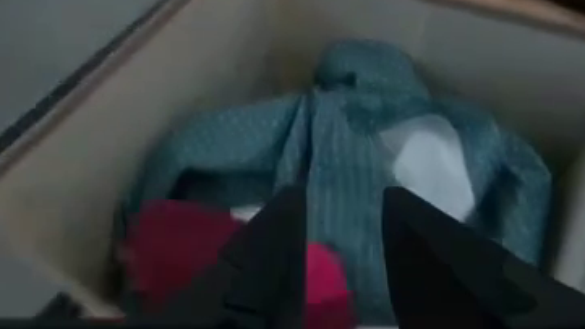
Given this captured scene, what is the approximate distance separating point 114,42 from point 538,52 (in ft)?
5.11

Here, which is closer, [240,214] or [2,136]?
[240,214]

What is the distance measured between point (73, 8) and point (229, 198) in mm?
1690

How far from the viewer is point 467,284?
0.07 meters

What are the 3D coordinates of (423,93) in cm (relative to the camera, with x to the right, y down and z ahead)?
(9.2, -5.0, 36.4)

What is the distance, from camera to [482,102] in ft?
1.24

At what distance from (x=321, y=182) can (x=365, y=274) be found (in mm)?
58

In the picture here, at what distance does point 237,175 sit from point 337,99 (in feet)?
0.28

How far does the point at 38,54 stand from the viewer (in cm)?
165.4

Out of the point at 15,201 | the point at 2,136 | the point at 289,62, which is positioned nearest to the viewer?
the point at 15,201

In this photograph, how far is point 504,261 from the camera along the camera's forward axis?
0.07 metres

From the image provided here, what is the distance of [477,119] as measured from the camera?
0.33 meters

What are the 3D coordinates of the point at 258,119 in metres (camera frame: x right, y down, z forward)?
(-0.022, -0.030, 0.346)

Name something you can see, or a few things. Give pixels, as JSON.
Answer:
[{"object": "red sock", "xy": [174, 261]}]

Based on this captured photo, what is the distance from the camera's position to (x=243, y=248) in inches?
3.07

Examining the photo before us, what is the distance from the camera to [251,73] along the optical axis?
0.42m

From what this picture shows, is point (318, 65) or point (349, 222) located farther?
point (318, 65)

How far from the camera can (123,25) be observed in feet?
5.59
